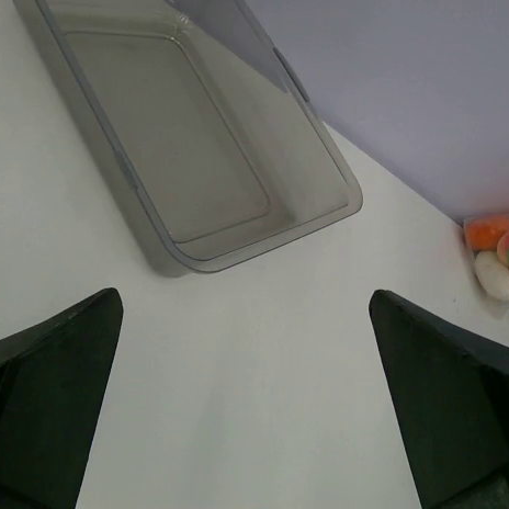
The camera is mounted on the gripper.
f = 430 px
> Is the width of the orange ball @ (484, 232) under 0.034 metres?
No
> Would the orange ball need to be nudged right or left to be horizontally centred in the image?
Left
